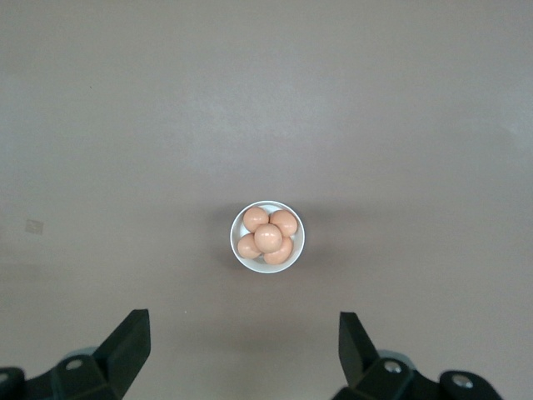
(1) How far must the jaws travel forward to reach the level of the bowl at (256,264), in mm? Leave out the unit.
Solution: 362
(2) Quick check: fingertips to the egg at (267,237), along the approach axis, how far, in mm? Leave out the unit.
Solution: 335
(3) From the jaws, how far left or right is the egg at (267,237), in mm? Leave out the unit. Count right as positive.
Solution: 13
